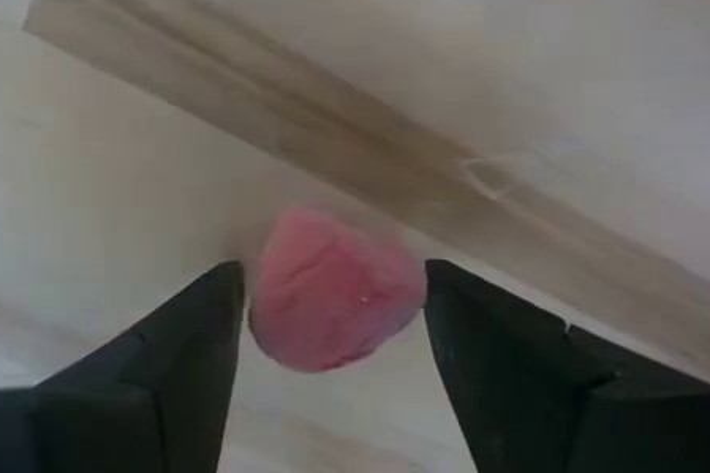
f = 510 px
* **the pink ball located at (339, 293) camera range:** 9.4 cm.
